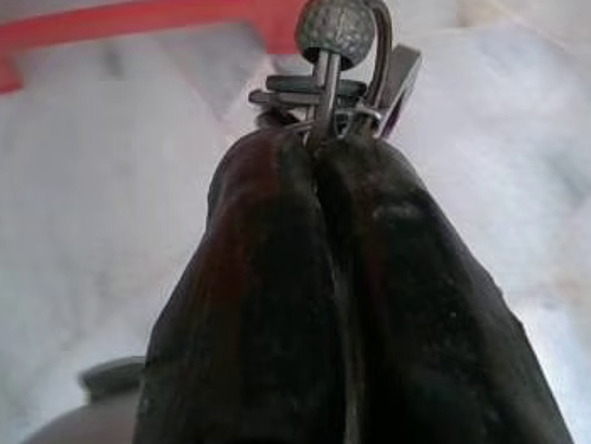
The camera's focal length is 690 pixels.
1. Distance of the spot at (184, 297) from camera < 0.1 m?
[A] Yes
[B] No
A
2. Is the spot at (389, 88) nearer to the point the photo was taken from than the spot at (558, 335)?
[A] No
[B] Yes
B
3. What's the depth to the spot at (325, 125)?
[A] 0.70 m
[B] 0.36 m
[C] 0.09 m
[D] 0.18 m
C
4. I'm wondering how far the spot at (184, 297) is from the spot at (325, 125).
[A] 0.04 m
[B] 0.02 m
A
5. What is the distance between the spot at (78, 260) and the spot at (556, 194), measured point to point?
[A] 0.45 m
[B] 0.93 m
[C] 0.64 m
A
6. Depth to the spot at (556, 194), please.
[A] 1.71 m
[B] 0.39 m
[C] 0.64 m
[D] 1.05 m
C
